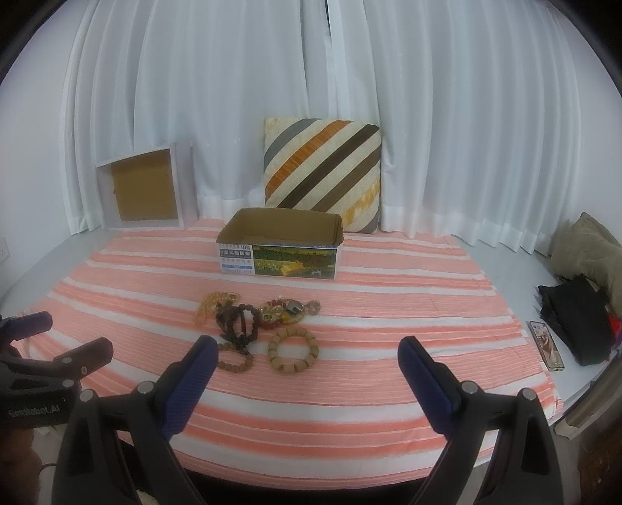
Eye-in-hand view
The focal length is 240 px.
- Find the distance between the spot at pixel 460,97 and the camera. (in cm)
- The distance from the camera to the spot at pixel 460,97 is 52.8cm.
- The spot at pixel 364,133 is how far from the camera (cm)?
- The camera sees the spot at pixel 364,133 at a depth of 67.1cm.
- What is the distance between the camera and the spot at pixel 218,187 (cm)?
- From the lens, the spot at pixel 218,187 is about 78.0cm away.
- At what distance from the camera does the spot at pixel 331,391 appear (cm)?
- Along the camera's viewing axis, the spot at pixel 331,391 is 30.2cm out.
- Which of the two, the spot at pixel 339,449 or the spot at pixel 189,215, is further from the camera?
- When the spot at pixel 339,449 and the spot at pixel 189,215 are compared by camera distance, the farther is the spot at pixel 189,215.
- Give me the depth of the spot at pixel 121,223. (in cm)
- The spot at pixel 121,223 has a depth from the camera of 82.0cm.
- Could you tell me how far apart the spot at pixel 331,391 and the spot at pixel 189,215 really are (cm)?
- From the spot at pixel 331,391 to the spot at pixel 189,215 it is 75.2cm.
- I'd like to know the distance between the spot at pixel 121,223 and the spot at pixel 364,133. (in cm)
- The Euclidean distance from the spot at pixel 121,223 to the spot at pixel 364,133 measures 106.1cm.
